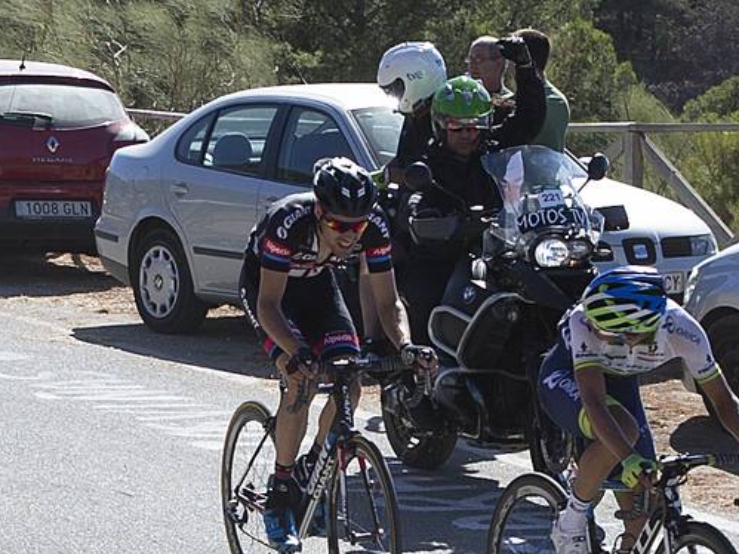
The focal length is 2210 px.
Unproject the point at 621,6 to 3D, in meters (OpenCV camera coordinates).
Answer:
(8.30, -8.89, 73.17)

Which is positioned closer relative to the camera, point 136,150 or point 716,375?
point 716,375

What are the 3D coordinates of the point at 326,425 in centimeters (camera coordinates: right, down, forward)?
(-15, 53, 789)

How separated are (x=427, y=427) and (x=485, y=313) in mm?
998

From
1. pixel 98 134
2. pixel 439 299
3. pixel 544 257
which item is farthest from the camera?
pixel 98 134

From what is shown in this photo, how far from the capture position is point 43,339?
15627mm

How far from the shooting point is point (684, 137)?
1823cm

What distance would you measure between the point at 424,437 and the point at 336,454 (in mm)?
3190

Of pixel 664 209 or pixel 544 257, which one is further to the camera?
pixel 664 209

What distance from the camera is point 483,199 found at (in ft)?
36.1

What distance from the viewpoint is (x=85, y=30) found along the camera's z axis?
3107 cm

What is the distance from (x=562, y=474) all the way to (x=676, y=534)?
0.74 m

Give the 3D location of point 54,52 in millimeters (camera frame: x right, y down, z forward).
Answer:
(-4294, -3048, 30804)

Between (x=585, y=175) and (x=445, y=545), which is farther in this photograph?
(x=585, y=175)

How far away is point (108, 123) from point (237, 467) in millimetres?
10613

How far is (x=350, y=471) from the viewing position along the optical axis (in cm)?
778

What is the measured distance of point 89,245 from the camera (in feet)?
62.1

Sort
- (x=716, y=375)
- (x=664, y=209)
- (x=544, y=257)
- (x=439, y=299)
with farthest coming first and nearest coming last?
(x=664, y=209) > (x=439, y=299) > (x=544, y=257) > (x=716, y=375)

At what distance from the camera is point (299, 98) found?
14.8 meters

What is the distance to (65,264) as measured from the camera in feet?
67.6

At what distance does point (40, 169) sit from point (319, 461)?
35.8 ft

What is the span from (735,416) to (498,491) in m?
4.28

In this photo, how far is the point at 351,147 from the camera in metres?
14.1
